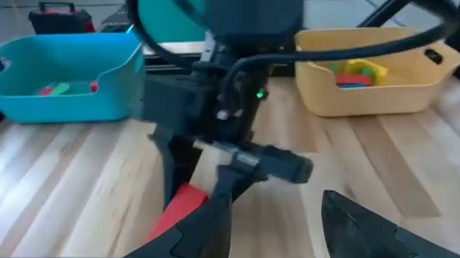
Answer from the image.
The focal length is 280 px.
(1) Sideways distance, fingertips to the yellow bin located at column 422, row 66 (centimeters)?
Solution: right by 24.8 cm
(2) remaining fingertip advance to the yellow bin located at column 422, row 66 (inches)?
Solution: 14.0 in
